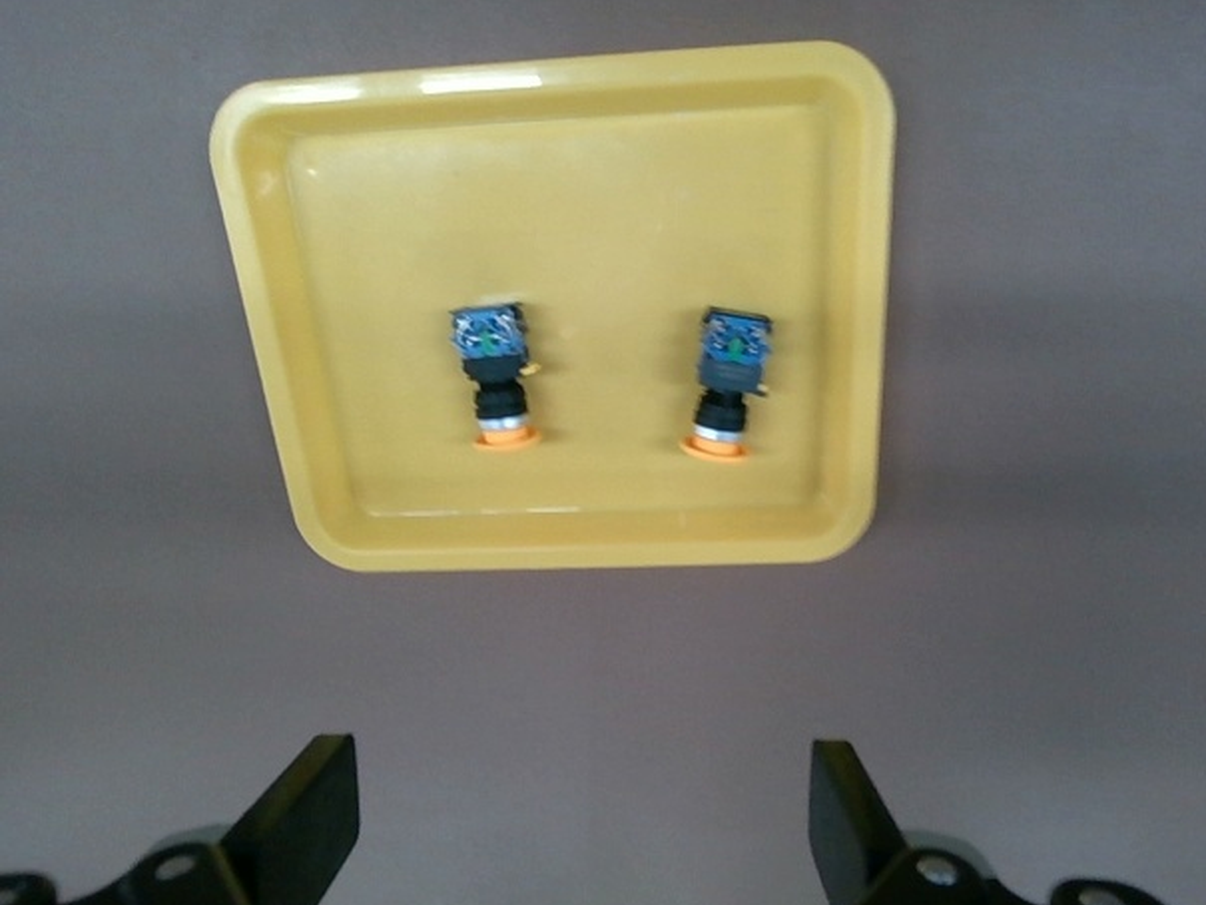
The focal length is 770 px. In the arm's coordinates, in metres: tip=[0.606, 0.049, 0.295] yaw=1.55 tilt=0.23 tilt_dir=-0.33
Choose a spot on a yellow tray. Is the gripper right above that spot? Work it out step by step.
Yellow tray: at (860, 294)
Spot straight below the gripper: (655, 408)
Gap right in the picture ~ 0.107 m
Gap up in the picture ~ 0.067 m
Picture right, in the arm's axes = (cos(yaw), sin(yaw)) = (cos(1.55), sin(1.55)) = (0.021, 1.000)
Picture up, in the arm's axes = (-sin(yaw), cos(yaw)) = (-1.000, 0.021)
Move = gap right * picture right + gap up * picture up = 0.107 * (0.021, 1.000) + 0.067 * (-1.000, 0.021) = (-0.065, 0.108) m
Target = tip + move = (0.606, 0.049) + (-0.065, 0.108) = (0.541, 0.157) m
Length of the move = sqrt((-0.065)**2 + 0.108**2) = 0.126 m
Lined up (within 0.02 m)? 0.126 >= 0.02, so no
